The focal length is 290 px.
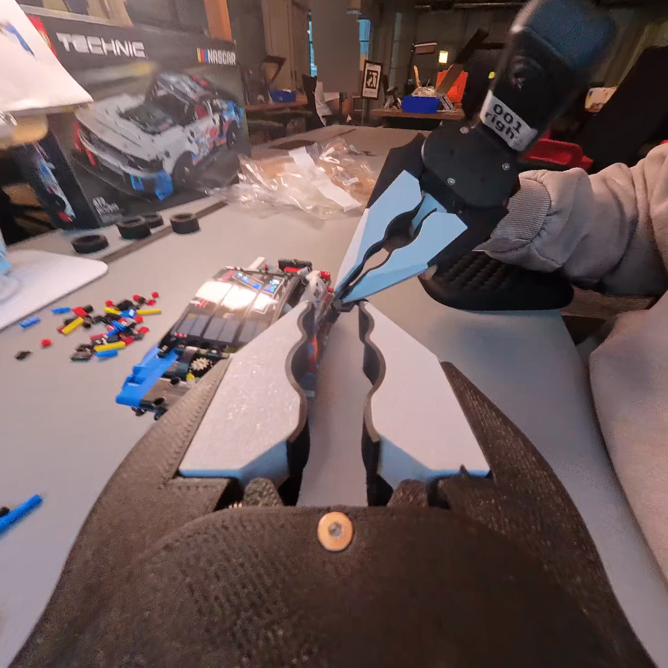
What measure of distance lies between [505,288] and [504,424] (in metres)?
0.324

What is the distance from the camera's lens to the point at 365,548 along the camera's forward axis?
0.048 meters

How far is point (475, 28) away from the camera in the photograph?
4.868 meters

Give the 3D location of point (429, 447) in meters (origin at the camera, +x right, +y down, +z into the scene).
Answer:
(0.023, 0.027, 0.068)

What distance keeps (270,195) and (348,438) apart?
1.698ft

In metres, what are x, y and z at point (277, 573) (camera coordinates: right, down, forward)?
(-0.009, 0.037, 0.046)

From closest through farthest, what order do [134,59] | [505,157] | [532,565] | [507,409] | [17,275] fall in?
[532,565], [505,157], [507,409], [17,275], [134,59]

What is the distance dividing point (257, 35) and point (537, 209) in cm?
578.9

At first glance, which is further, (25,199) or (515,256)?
(25,199)

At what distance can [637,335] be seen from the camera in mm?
222

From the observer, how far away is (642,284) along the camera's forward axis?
322 mm

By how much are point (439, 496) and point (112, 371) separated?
0.960 feet

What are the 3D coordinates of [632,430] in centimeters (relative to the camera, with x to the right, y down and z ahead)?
(20.1, 6.5, 19.4)

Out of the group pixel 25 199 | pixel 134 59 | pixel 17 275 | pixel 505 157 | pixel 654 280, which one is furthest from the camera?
pixel 25 199

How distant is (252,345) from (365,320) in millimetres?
47

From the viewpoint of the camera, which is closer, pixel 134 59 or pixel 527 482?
pixel 527 482

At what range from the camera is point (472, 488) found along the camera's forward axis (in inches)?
2.39

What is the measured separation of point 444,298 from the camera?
346mm

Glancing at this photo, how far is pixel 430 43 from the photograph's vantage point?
3.352 metres

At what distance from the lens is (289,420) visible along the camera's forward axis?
0.246 ft

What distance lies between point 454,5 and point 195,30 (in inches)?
267.12

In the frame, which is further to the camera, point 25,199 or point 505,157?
point 25,199

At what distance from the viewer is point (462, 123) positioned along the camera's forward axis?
8.26 inches
